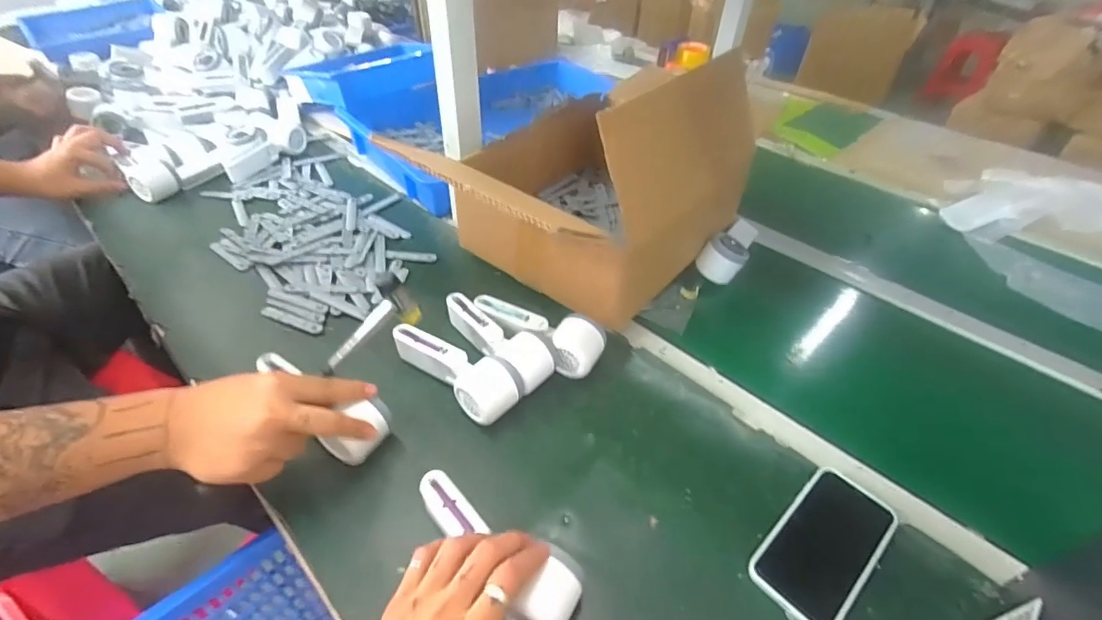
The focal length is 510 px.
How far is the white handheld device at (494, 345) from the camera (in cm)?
60.3
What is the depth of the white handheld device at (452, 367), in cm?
57.0
